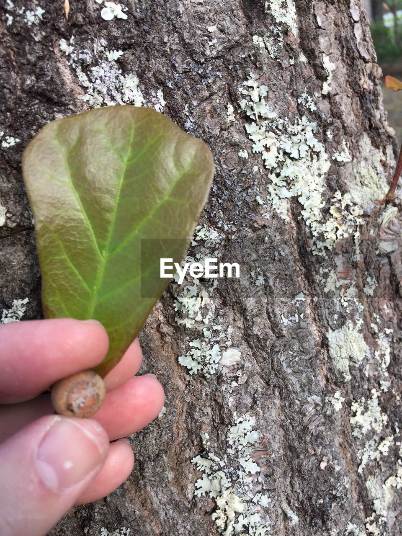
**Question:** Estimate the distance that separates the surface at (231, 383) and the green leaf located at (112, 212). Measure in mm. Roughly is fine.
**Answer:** 61

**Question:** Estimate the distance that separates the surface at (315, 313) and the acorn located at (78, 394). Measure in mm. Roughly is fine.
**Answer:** 75

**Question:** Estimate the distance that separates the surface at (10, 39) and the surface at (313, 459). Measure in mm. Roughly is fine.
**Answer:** 138

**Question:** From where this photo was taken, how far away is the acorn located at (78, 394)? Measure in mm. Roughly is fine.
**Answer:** 128

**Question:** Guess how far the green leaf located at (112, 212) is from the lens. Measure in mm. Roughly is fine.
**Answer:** 139

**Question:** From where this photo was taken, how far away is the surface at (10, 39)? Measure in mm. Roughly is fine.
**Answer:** 146

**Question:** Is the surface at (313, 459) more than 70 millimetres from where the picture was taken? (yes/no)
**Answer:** yes

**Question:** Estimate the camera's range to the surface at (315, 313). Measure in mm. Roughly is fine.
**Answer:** 171

